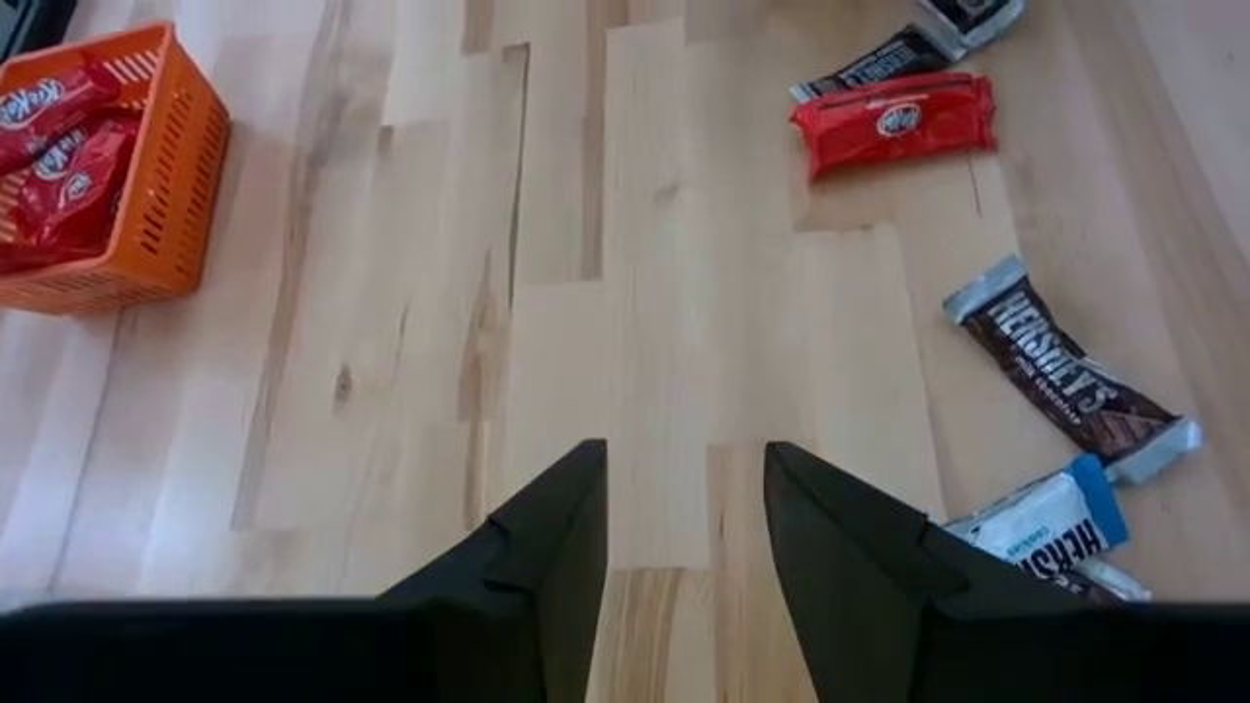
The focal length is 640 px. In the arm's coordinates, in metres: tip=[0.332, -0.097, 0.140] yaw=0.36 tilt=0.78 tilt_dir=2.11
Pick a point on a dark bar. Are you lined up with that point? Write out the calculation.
Dark bar: pixel (1065, 372)
Going straight down, the gripper lands at: (726, 558)
Error right in the image ≈ 0.126 m
Error up in the image ≈ 0.059 m
Image right, in the arm's axes = (cos(yaw), sin(yaw)) = (cos(0.36), sin(0.36)) = (0.936, 0.352)
Image up, in the arm's axes = (-sin(yaw), cos(yaw)) = (-0.352, 0.936)
Move = error right · image right + error up · image up = 0.126 · (0.936, 0.352) + 0.059 · (-0.352, 0.936) = (0.097, 0.100) m
Goal = tip + move = (0.332, -0.097) + (0.097, 0.100) = (0.429, 0.003) m
Length of the move = √(0.097² + 0.100²) = 0.139 m
Lined up (within 0.02 m)? 0.139 ≥ 0.02, so no
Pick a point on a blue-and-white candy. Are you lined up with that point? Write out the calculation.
Blue-and-white candy: pixel (1047, 537)
Going straight down, the gripper lands at: (726, 558)
Error right in the image ≈ 0.105 m
Error up in the image ≈ 0.002 m
Image right, in the arm's axes = (cos(yaw), sin(yaw)) = (cos(0.36), sin(0.36)) = (0.936, 0.352)
Image up, in the arm's axes = (-sin(yaw), cos(yaw)) = (-0.352, 0.936)
Move = error right · image right + error up · image up = 0.105 · (0.936, 0.352) + 0.002 · (-0.352, 0.936) = (0.098, 0.039) m
Goal = tip + move = (0.332, -0.097) + (0.098, 0.039) = (0.430, -0.058) m
Length of the move = √(0.098² + 0.039²) = 0.105 m
Lined up (within 0.02 m)? 0.105 ≥ 0.02, so no
